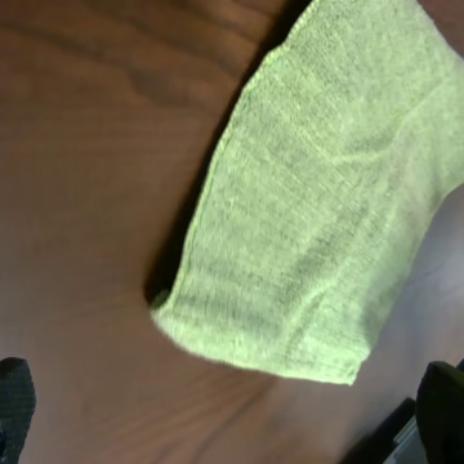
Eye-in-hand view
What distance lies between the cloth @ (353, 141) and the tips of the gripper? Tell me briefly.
From the end effector fingertips to the cloth @ (353, 141) it is 8.0 inches.
